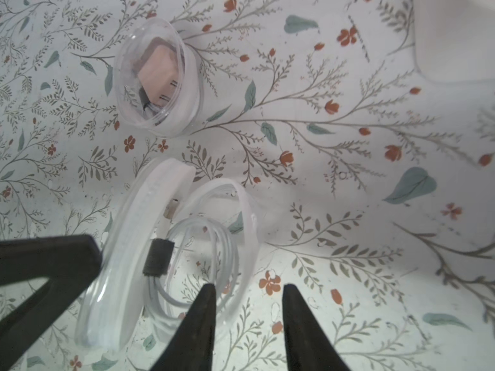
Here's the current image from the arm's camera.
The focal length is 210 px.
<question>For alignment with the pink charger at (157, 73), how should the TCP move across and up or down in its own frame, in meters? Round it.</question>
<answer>Left: 0.09 m, then up: 0.08 m.</answer>
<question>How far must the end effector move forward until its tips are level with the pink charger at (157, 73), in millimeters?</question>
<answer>159 mm.</answer>
